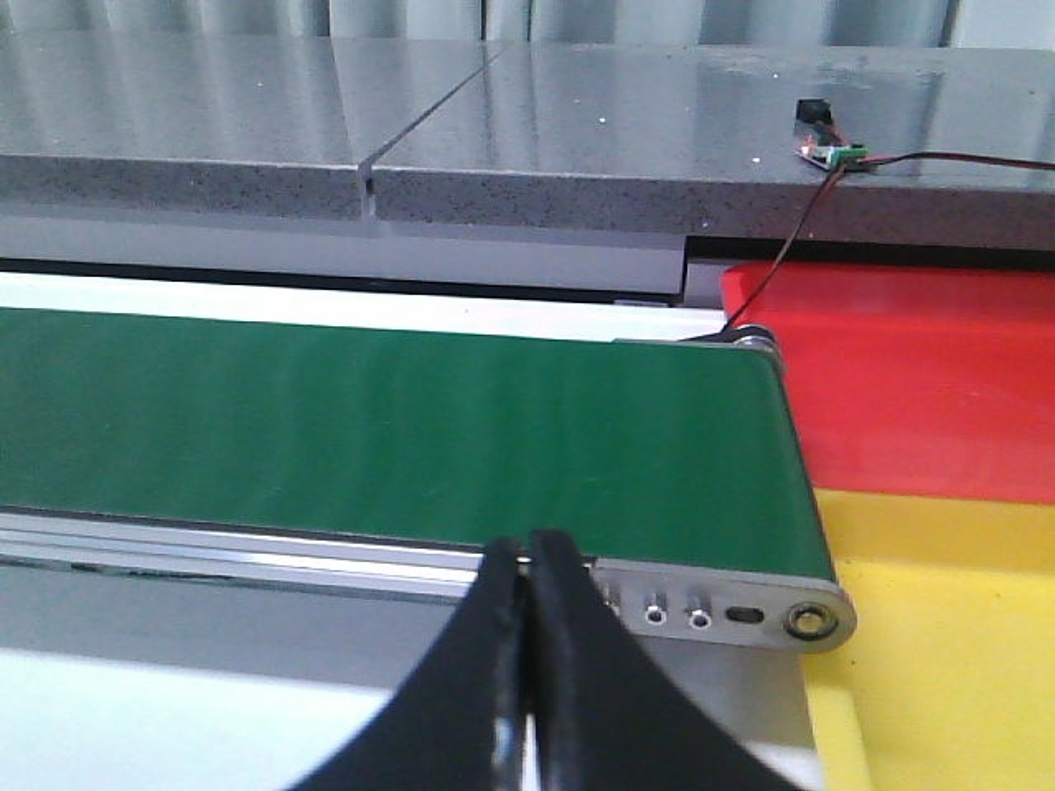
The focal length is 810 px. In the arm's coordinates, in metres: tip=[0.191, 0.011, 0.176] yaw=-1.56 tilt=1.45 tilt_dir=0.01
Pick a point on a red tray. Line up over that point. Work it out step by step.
Red tray: at (905, 379)
Going straight down, the gripper lands: below the picture
Error right in the picture: about 0.217 m
Error up in the picture: about 0.340 m
Picture right, in the arm's axes = (cos(yaw), sin(yaw)) = (cos(-1.56), sin(-1.56)) = (0.011, -1.000)
Picture up, in the arm's axes = (-sin(yaw), cos(yaw)) = (1.000, 0.011)
Move = error right * picture right + error up * picture up = 0.217 * (0.011, -1.000) + 0.340 * (1.000, 0.011) = (0.342, -0.213) m
Goal = tip + move = (0.191, 0.011) + (0.342, -0.213) = (0.533, -0.202) m
Distance to move = sqrt(0.342^2 + (-0.213)^2) = 0.403 m
Lined up already (within 0.02 m)? 0.403 >= 0.02, so no
